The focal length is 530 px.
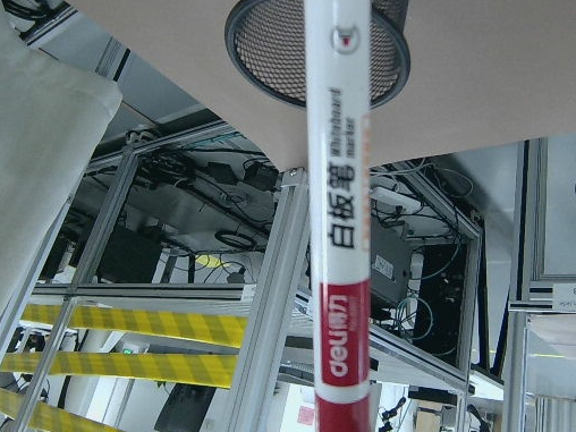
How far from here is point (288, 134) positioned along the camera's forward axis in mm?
534

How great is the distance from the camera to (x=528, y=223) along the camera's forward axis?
1.057 meters

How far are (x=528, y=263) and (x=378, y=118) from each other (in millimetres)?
692

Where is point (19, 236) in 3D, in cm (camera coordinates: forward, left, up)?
(93.4, 46.7, -3.5)

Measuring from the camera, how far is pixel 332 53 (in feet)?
0.359

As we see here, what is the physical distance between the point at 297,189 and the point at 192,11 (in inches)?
9.21

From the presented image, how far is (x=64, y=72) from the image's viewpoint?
3.294ft

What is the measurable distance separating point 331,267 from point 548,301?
97.3 centimetres

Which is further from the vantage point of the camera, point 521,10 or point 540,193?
point 540,193

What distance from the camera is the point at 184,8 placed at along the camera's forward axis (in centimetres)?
40.0

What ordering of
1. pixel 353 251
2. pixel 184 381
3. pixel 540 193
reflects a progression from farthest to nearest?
pixel 184 381
pixel 540 193
pixel 353 251

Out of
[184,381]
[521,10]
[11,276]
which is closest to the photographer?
[521,10]

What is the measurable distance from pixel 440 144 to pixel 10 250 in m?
0.769

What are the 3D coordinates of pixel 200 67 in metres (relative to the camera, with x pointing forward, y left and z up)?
(0.467, 0.078, 0.132)

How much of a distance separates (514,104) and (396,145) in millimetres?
125

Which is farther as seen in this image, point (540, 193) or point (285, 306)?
point (540, 193)

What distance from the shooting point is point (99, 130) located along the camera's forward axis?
1017 millimetres

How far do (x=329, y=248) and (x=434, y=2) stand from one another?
277 millimetres

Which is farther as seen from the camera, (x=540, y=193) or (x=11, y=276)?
(x=540, y=193)

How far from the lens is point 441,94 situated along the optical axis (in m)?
0.421

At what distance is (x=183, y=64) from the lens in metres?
0.468

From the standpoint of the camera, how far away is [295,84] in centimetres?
30.0

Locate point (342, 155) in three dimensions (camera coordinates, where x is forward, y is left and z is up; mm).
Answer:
(114, -12, 13)
